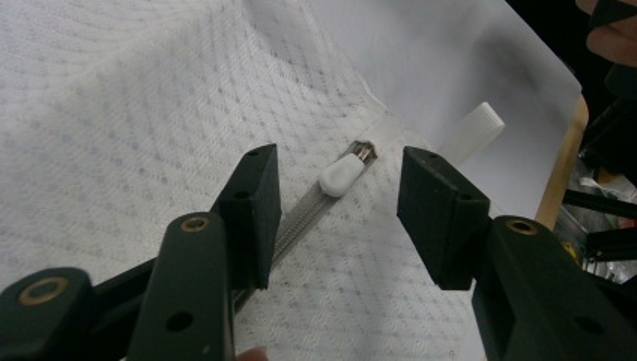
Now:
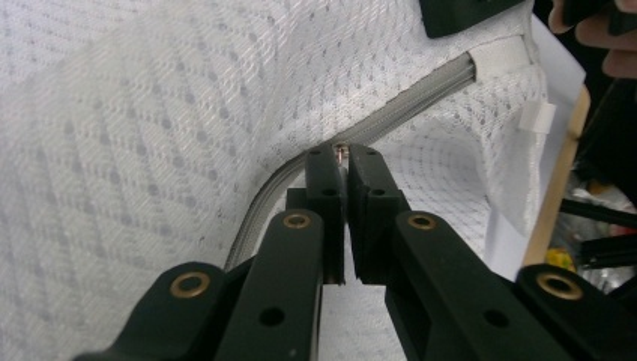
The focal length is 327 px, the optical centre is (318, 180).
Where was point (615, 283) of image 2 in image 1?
[621, 275]
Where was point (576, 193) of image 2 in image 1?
[583, 182]
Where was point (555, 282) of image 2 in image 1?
on the gripper
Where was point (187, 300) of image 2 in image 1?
on the gripper
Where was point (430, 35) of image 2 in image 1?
moved
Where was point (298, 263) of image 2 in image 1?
on the gripper
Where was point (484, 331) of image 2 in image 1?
on the gripper
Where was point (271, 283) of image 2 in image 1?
on the gripper
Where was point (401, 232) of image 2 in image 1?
on the gripper
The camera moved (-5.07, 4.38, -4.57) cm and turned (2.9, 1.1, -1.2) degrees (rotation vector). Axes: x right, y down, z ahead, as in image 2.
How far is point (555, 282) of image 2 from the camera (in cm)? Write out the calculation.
In image 1: it moves with the camera, so can't triangulate
Estimated depth ≈ 6.1 cm
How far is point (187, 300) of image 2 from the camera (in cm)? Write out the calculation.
In image 1: it moves with the camera, so can't triangulate
Estimated depth ≈ 5.5 cm
